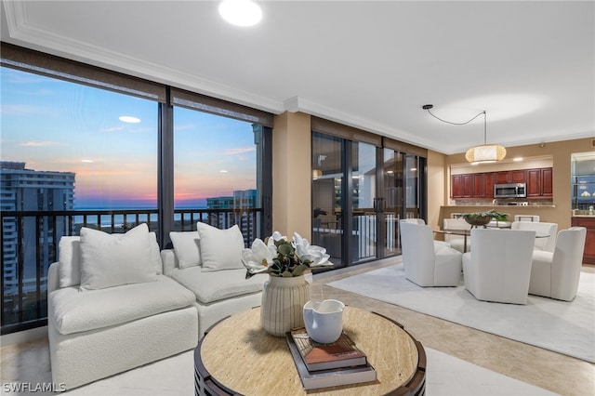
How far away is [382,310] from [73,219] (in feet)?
10.6

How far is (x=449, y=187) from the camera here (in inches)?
306

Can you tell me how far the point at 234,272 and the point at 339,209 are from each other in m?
2.54

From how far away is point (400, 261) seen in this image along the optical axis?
5.80 m

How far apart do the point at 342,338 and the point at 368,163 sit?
4.53 m

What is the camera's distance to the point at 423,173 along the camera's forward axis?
697cm

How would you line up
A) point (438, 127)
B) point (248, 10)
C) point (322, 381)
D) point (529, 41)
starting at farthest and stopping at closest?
point (438, 127) > point (529, 41) > point (248, 10) > point (322, 381)

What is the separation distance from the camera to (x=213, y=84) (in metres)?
3.34

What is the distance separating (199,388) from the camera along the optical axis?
45.4 inches

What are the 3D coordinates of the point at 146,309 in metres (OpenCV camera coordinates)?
(-1.06, 0.78, 2.06)

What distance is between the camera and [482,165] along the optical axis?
7.67m

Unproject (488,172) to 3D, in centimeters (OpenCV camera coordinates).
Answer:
(483, -65, 746)

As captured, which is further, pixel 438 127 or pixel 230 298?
pixel 438 127

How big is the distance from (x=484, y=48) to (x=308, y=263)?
2.61 metres

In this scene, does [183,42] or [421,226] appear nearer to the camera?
[183,42]

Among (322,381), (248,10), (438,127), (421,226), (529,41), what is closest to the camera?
(322,381)

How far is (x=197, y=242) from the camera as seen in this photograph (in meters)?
3.05

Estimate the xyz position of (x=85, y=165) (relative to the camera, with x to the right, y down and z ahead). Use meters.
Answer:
(-2.04, -0.32, 2.84)

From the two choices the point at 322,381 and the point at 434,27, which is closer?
the point at 322,381

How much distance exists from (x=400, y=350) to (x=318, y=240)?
346 centimetres

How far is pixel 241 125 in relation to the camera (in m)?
4.11

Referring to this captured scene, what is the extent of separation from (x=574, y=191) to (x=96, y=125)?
807cm

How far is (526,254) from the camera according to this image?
3268 mm
